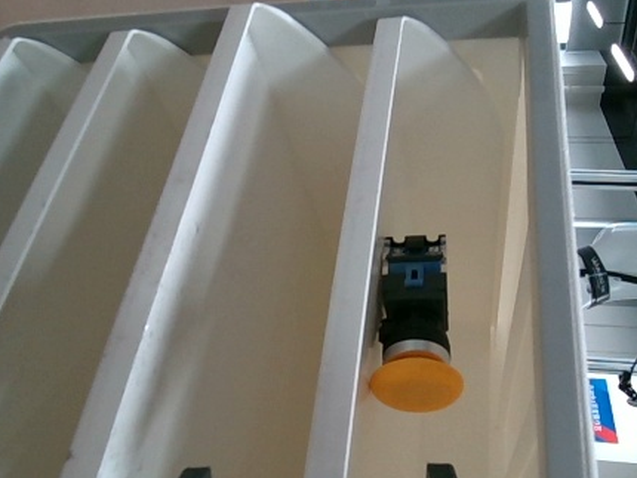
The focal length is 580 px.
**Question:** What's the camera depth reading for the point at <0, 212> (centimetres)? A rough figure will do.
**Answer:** around 29 centimeters

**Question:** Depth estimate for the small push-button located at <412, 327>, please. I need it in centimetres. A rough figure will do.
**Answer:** around 23 centimeters

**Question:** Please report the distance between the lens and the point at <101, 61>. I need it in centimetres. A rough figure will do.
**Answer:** around 29 centimeters

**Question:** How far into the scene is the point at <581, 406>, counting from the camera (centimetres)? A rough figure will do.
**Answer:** around 15 centimeters

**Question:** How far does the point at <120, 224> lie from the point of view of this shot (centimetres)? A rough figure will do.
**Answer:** around 28 centimeters

